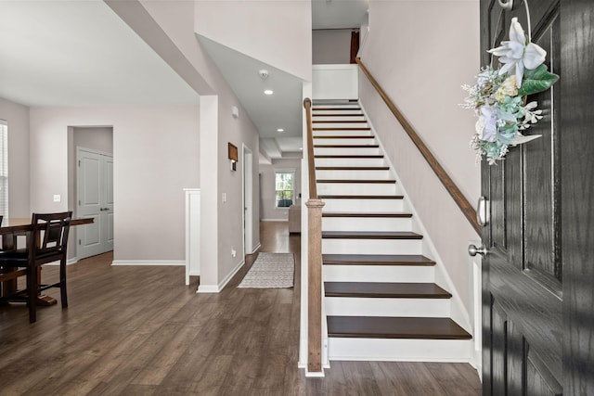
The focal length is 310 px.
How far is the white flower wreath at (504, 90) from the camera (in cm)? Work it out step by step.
Endpoints: (545, 50), (475, 151)
Physical size: about 29.5 cm
Size in the image = sqrt((545 - 475)^2 + (151 - 50)^2) = 123 px
Depth = focal length * physical size / size in the image = 310 * 29.5 / 123 = 74.3 cm
